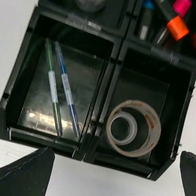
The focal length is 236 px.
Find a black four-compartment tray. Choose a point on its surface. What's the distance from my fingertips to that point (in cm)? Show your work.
Where the fingertips would meet: at (115, 155), depth ≈ 14.9 cm
Black four-compartment tray: at (41, 137), depth ≈ 32.5 cm
Forward = object depth - fingertip depth = 32.5 - 14.9 = 17.6 cm
Right of the fingertips ≈ -10.9 cm
Down from the fingertips ≈ -0.4 cm
Distance = √(forward² + right² + down²) = √(17.6² + (-10.9)² + (-0.4)²) = 20.7 cm
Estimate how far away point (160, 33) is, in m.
0.407
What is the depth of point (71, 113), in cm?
37.3
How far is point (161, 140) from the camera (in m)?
0.374
